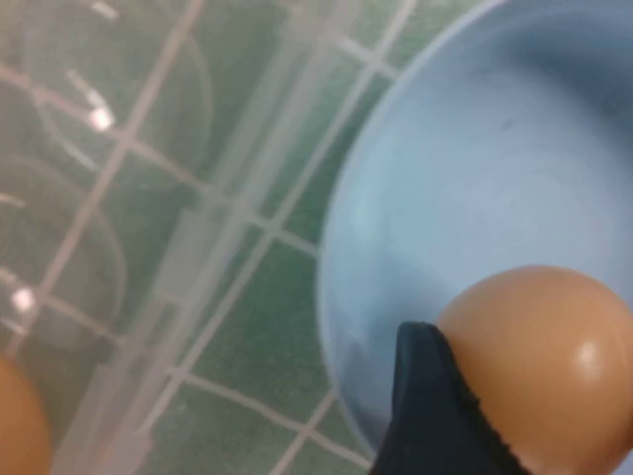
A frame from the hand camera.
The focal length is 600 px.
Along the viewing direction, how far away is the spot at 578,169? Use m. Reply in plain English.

Measured from the camera, the spot at 578,169 is 0.165 meters away.

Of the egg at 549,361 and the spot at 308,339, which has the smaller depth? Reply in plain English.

For the egg at 549,361 versus the spot at 308,339, closer to the camera is the egg at 549,361.

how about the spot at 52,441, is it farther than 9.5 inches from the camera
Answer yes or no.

no

